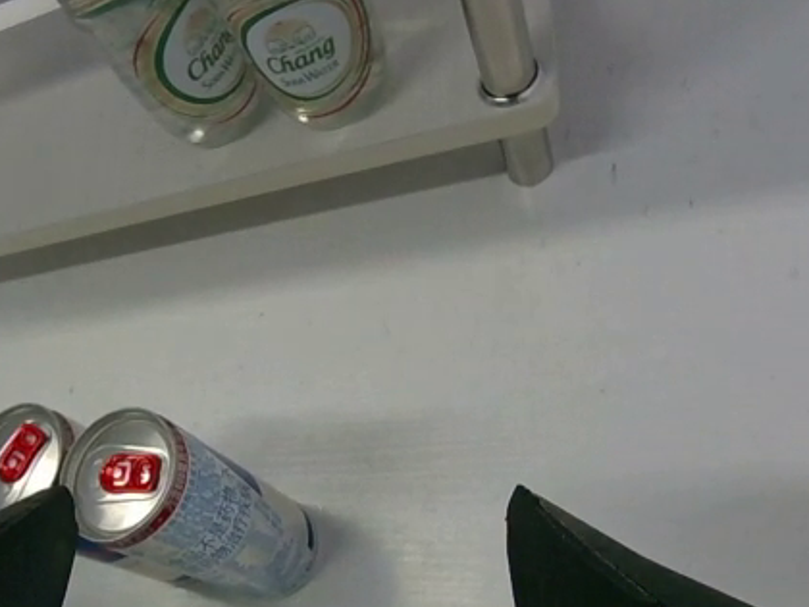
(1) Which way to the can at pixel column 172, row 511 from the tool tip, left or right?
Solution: Left.
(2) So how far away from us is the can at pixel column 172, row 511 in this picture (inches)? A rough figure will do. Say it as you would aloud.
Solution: Eleven inches.
